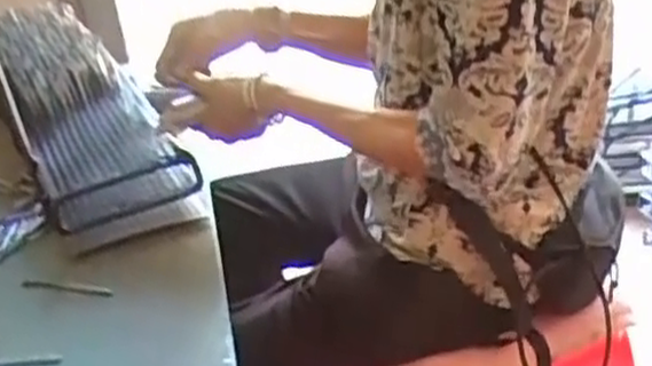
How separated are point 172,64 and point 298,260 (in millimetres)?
377

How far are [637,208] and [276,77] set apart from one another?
1112 mm

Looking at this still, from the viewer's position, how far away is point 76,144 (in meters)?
1.072

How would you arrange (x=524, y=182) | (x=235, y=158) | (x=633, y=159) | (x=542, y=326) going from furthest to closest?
(x=633, y=159), (x=235, y=158), (x=542, y=326), (x=524, y=182)

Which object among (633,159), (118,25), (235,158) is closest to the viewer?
(235,158)

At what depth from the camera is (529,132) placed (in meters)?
0.813

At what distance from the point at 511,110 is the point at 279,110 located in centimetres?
26.5

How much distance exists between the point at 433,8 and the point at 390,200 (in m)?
0.238

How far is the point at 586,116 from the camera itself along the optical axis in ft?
2.837

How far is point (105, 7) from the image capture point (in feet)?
7.761

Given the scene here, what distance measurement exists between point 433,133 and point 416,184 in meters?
0.104

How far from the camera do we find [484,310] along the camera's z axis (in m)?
0.922

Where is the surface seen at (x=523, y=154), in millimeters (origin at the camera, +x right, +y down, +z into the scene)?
(187, -27, 821)

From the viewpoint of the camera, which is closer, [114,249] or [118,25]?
[114,249]

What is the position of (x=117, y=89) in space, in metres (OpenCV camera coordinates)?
(-0.263, -0.118, 1.178)

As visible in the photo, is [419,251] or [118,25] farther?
[118,25]

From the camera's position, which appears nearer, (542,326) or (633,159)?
(542,326)

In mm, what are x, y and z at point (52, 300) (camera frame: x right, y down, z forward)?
(-263, 115, 891)

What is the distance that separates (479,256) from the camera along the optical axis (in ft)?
2.901

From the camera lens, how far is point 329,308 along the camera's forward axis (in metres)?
0.950

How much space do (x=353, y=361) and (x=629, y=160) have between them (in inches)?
51.49

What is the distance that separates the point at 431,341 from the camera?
0.960 meters

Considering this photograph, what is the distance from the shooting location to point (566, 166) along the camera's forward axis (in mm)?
884
